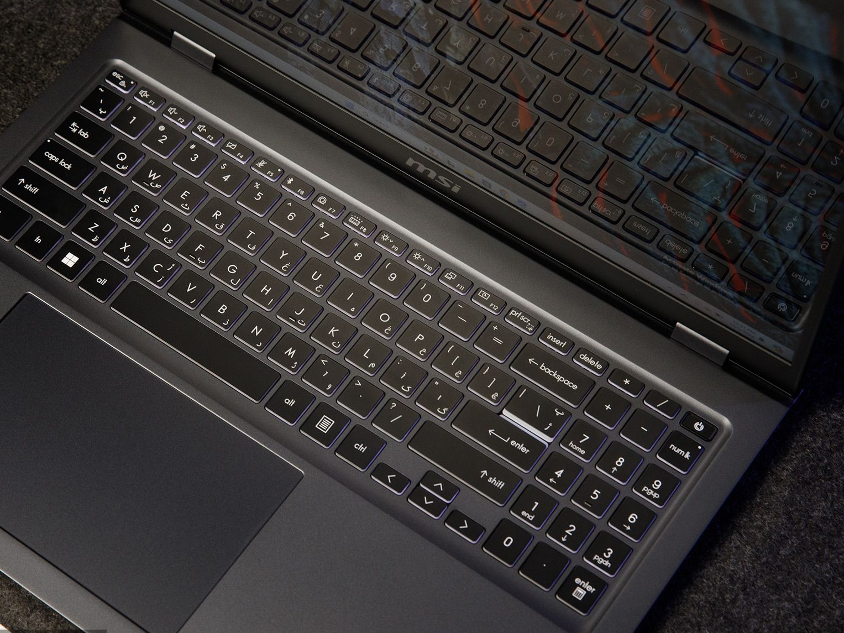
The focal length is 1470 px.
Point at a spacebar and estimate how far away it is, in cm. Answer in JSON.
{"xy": [195, 341], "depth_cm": 68.1}
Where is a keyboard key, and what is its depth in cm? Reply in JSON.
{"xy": [499, 436], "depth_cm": 65.9}
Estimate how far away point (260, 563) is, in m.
0.65
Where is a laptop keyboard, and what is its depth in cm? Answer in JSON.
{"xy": [357, 340], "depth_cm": 67.6}
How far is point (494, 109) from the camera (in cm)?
66.2
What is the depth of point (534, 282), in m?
0.69
